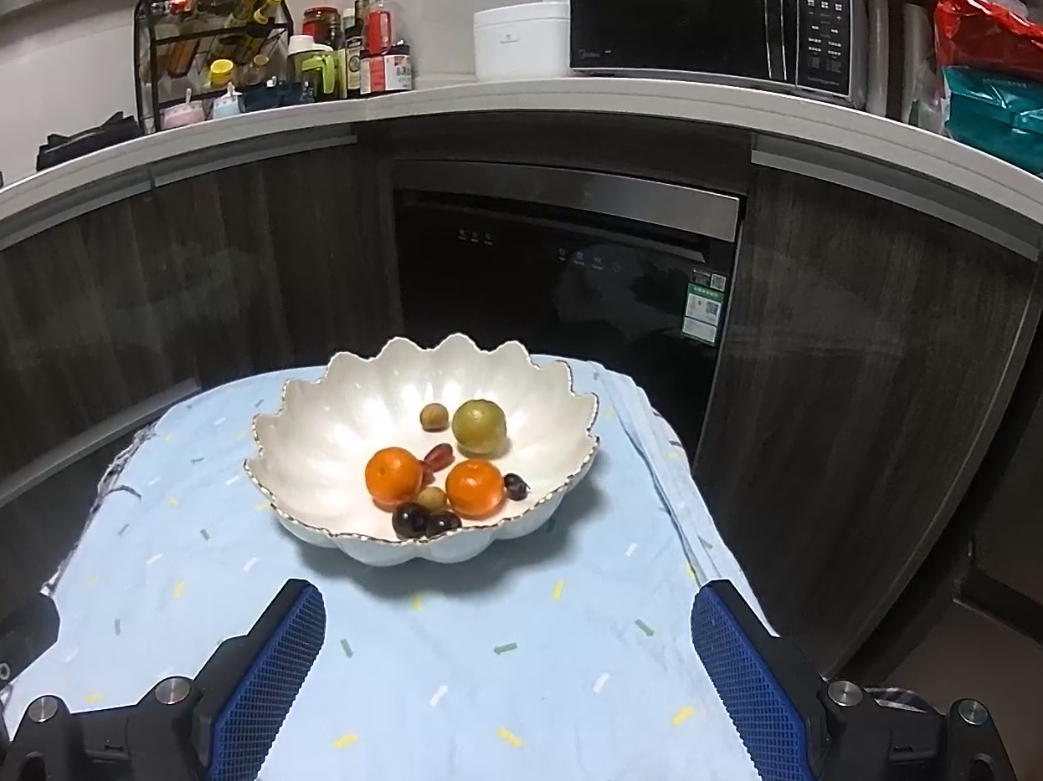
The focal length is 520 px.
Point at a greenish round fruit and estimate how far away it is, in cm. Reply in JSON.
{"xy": [477, 426], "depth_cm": 43.4}
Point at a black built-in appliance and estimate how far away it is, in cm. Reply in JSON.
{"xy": [567, 263], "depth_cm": 64.4}
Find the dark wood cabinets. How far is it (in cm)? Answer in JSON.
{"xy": [82, 330], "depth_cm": 53.3}
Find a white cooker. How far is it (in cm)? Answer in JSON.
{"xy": [521, 42], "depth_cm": 73.5}
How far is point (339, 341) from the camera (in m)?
0.91
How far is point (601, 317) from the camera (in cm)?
64.6
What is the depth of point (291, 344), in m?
0.83
